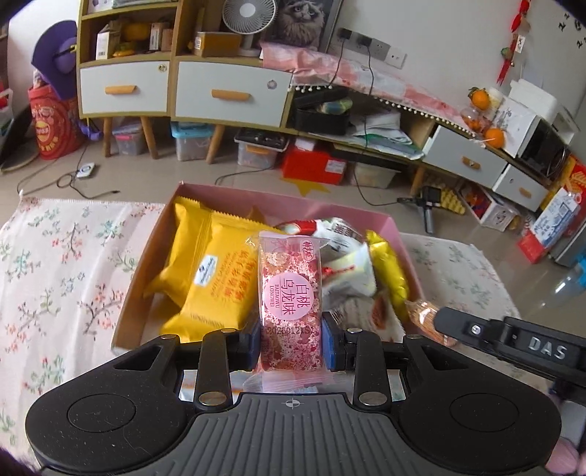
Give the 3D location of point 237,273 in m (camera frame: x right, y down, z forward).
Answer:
(-0.038, 0.014, 0.180)

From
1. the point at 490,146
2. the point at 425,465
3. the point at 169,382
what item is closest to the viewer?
the point at 425,465

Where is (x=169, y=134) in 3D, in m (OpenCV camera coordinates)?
(-0.495, -0.469, 0.931)

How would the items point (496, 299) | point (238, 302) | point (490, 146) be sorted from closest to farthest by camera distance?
point (238, 302) < point (496, 299) < point (490, 146)

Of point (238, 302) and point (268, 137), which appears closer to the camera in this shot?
point (238, 302)

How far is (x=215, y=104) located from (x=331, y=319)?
860 mm

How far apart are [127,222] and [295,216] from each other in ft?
0.648

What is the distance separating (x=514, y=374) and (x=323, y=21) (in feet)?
3.842

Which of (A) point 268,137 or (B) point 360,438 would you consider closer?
(B) point 360,438

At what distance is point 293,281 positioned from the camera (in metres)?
0.142

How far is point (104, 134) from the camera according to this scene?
0.788 m

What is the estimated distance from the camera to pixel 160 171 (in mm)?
873

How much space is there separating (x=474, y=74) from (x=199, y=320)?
1.465 metres

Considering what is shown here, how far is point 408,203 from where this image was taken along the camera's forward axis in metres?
1.089

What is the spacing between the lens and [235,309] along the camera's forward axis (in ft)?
0.553

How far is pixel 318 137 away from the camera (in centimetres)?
88.5

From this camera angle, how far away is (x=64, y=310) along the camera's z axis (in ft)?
0.607

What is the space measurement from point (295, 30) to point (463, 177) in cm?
91.4

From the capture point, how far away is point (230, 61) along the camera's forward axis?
0.663 m

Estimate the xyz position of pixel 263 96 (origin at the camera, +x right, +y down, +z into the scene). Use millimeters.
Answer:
(-96, -496, 761)

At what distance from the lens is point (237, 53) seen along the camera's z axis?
696mm

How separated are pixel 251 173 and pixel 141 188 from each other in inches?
15.70

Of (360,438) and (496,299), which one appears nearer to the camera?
(360,438)
